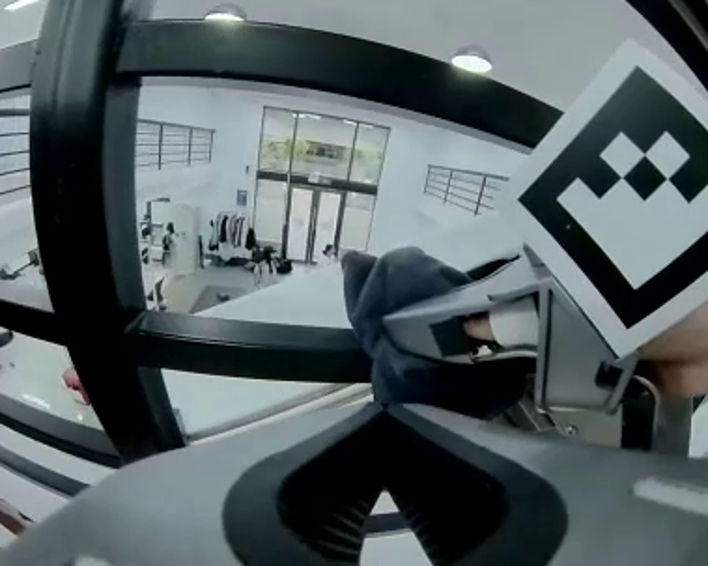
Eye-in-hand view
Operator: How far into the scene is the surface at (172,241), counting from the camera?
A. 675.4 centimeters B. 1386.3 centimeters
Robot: A
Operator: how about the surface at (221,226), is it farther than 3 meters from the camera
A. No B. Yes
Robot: B
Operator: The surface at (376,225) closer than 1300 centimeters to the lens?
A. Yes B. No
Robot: A
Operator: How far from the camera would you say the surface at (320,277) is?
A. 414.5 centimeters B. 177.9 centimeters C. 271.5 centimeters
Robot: B
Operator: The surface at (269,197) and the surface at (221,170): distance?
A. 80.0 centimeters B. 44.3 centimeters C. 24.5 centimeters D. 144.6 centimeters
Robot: D
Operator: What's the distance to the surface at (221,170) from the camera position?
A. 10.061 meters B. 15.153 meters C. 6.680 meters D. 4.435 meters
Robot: C
